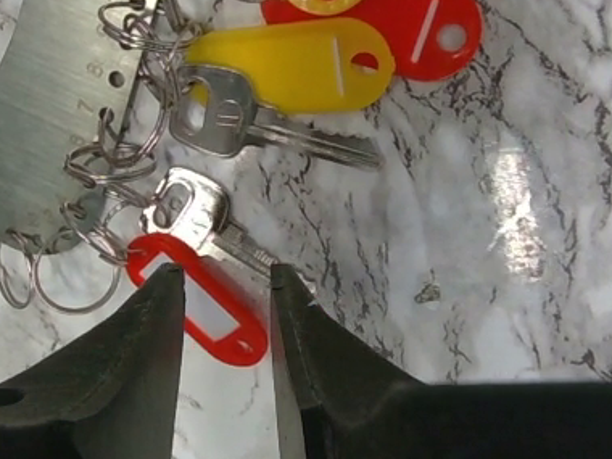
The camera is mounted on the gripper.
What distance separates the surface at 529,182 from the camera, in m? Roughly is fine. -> 0.15 m
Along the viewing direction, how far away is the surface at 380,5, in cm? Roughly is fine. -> 14 cm
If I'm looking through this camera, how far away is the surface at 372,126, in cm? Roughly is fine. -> 15 cm
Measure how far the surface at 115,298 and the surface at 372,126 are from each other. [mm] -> 91 mm
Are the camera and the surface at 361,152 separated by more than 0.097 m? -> yes
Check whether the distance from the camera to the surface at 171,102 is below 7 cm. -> no
